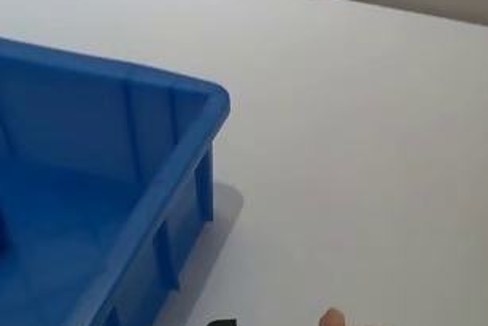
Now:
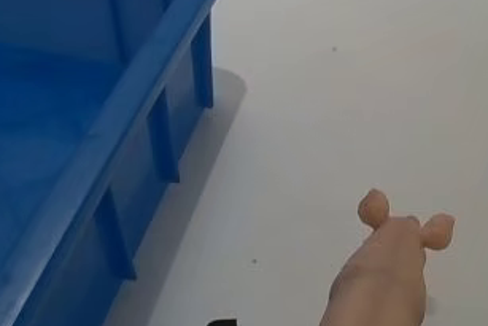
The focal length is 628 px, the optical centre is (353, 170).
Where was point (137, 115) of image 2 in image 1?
[139, 247]
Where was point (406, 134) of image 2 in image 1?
[382, 244]
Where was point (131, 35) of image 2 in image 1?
[146, 160]
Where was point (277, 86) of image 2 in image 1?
[271, 200]
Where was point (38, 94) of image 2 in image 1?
[67, 209]
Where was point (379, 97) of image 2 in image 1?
[360, 210]
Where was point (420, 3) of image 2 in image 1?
[405, 120]
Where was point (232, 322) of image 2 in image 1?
on the gripper
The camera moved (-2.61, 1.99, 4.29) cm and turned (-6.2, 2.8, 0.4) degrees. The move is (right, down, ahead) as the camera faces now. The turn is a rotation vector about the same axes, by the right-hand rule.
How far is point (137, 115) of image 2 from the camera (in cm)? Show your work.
In image 1: (139, 247)
Lens distortion: small
Without the rotation = (139, 247) rotated by (6.2, -2.8, -0.4) degrees = (106, 181)
Shift in y = 181 - 115 = 66 px
Pixels from centre = 181 - 170 = 11 px
Depth = (focal length * move down - pixels from centre * move ahead) / shift = (628 * 1.99 - 11 * 4.29) / 66 = (1249.72 - 47.19) / 66 = 1202.53 / 66 = 18.2 cm
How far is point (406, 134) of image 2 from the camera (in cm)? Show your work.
In image 1: (382, 244)
Lens distortion: small
Without the rotation = (382, 244) rotated by (6.2, -2.8, -0.4) degrees = (351, 176)
Shift in x = 351 - 406 = -55 px
Pixels from centre = 351 - 353 = -2 px
Depth = (focal length * move right - pixels from centre * move ahead) / shift = (628 * (-2.61) - (-2) * 4.29) / (-55) = (-1639.08 - (-8.58)) / (-55) = -1630.5 / (-55) = 29.6 cm
